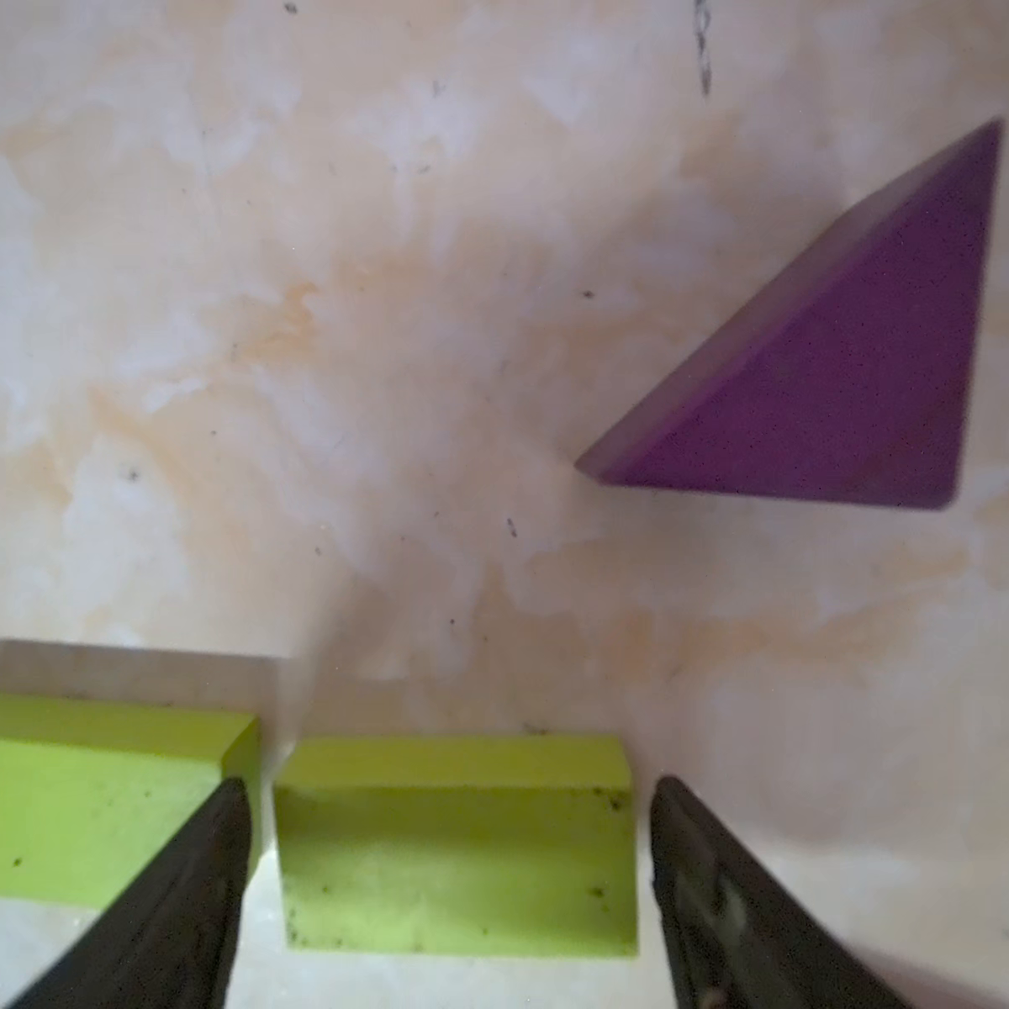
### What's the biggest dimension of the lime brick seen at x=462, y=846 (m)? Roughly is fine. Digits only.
0.06

